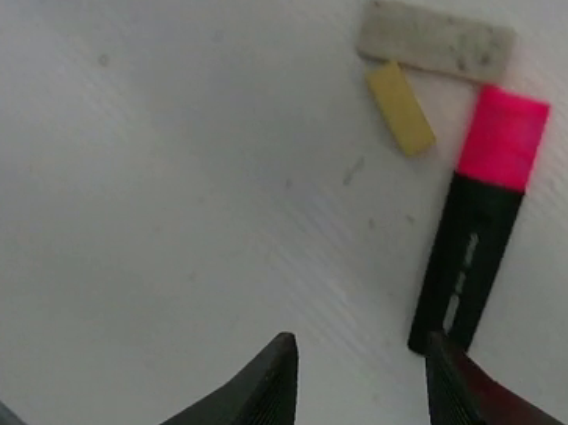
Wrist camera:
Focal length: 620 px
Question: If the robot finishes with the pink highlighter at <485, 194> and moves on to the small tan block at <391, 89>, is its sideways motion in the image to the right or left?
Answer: Left

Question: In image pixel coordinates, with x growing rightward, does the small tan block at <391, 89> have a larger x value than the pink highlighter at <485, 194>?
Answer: No

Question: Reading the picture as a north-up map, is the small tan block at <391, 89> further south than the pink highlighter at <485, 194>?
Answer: No

